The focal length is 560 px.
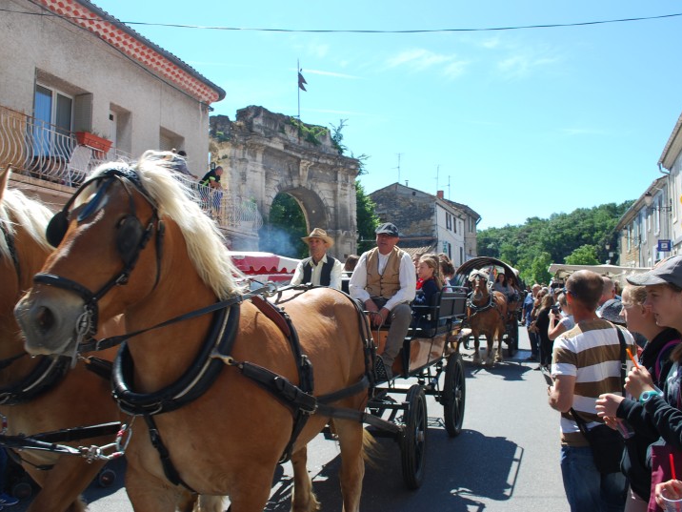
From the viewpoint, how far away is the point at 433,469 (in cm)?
553

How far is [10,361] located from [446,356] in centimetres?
533

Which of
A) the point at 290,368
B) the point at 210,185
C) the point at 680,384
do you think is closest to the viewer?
the point at 680,384

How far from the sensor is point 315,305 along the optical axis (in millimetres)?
3576

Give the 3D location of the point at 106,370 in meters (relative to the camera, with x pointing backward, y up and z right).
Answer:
(-2.92, -0.60, -1.24)

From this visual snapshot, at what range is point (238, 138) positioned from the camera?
20300 millimetres

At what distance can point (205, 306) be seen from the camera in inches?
94.4

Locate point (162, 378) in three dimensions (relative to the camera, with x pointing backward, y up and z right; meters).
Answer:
(-2.29, -0.51, -0.74)

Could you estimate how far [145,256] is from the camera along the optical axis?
212cm

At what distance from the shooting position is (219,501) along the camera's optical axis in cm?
298

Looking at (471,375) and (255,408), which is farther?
(471,375)

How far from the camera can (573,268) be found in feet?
52.9

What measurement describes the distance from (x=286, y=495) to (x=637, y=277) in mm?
3477

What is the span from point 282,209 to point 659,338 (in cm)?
3342

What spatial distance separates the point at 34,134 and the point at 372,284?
722cm

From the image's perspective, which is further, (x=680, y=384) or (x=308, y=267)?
(x=308, y=267)

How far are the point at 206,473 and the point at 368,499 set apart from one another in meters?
2.82

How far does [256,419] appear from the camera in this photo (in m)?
2.37

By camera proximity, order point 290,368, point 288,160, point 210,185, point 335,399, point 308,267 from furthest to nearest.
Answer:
point 288,160, point 210,185, point 308,267, point 335,399, point 290,368

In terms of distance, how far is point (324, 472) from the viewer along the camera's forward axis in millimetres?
5420

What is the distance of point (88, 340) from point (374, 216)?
37908 mm

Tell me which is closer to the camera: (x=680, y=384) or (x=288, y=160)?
(x=680, y=384)

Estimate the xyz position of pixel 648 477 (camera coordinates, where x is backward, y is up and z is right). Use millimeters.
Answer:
(-2352, -926, 1287)
